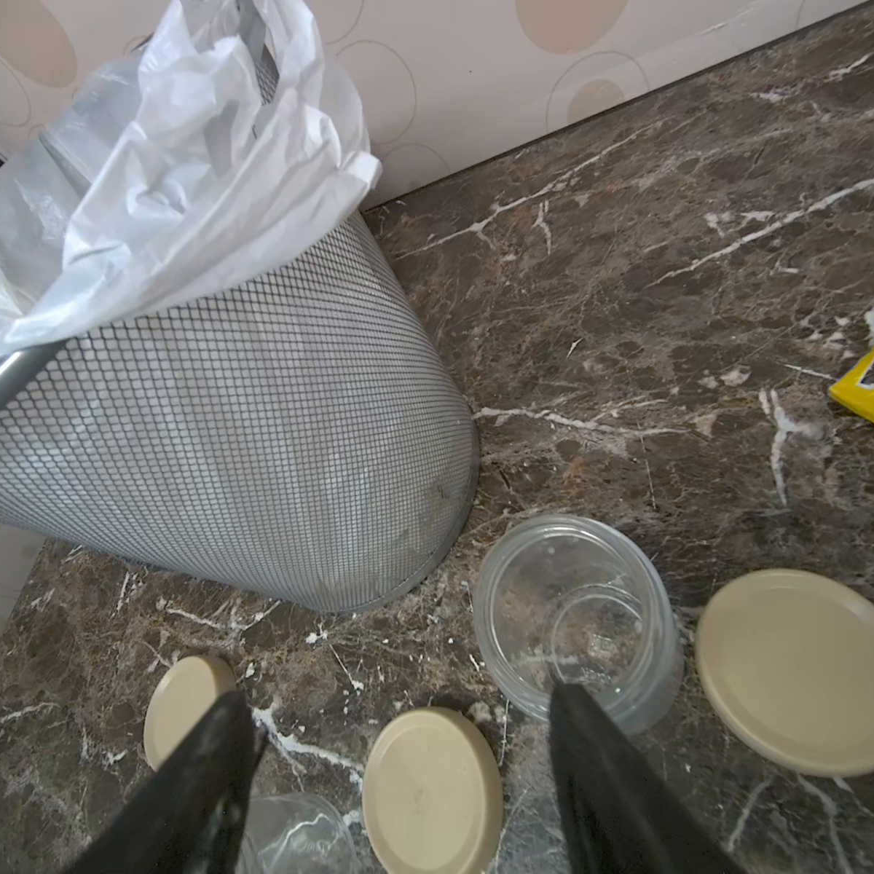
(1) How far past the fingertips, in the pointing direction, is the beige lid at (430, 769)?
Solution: About 10.9 cm.
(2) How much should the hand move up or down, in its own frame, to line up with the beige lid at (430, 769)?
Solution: Down: 19.9 cm.
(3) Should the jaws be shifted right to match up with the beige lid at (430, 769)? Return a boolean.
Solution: True
